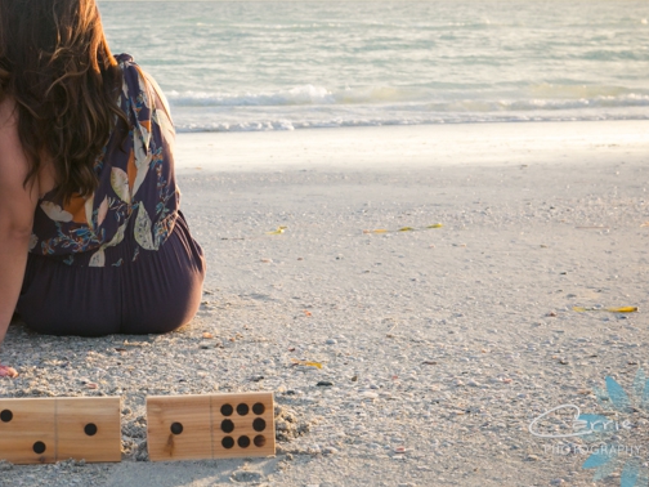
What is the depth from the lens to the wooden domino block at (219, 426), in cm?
239.5
